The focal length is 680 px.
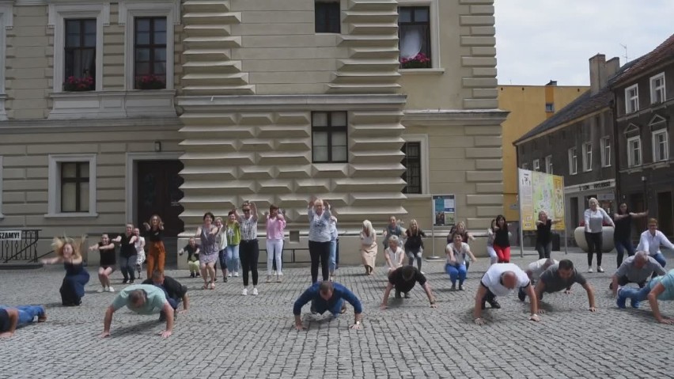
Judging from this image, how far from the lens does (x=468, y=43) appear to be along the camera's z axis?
2262cm

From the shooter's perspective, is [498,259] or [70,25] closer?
[498,259]

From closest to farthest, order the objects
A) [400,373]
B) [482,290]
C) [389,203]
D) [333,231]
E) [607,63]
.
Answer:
[400,373]
[482,290]
[333,231]
[389,203]
[607,63]

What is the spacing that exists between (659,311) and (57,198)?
1920cm

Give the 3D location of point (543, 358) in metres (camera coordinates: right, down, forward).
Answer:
(2.35, 1.93, 7.77)

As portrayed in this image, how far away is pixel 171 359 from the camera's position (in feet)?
26.7

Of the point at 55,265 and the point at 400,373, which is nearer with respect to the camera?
the point at 400,373

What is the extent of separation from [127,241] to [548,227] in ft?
33.6

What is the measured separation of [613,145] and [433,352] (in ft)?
125

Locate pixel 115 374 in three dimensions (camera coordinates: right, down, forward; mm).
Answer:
(-2410, 2011, 7418)

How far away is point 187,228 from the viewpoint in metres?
19.9

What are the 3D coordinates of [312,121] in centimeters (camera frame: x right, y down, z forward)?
(-72, -204, 2045)

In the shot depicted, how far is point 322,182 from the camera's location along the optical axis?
65.8 ft

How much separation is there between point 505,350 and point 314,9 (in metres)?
14.7

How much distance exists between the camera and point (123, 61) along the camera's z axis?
23.0m

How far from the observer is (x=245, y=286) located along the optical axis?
45.7 feet

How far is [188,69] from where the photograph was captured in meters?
20.3

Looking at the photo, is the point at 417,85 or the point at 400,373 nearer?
the point at 400,373

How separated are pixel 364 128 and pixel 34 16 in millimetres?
12195

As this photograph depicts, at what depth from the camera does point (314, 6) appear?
20641 mm

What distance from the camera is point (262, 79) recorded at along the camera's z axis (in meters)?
20.4

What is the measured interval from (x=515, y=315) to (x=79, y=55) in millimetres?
18411

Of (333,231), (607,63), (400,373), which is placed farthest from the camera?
(607,63)
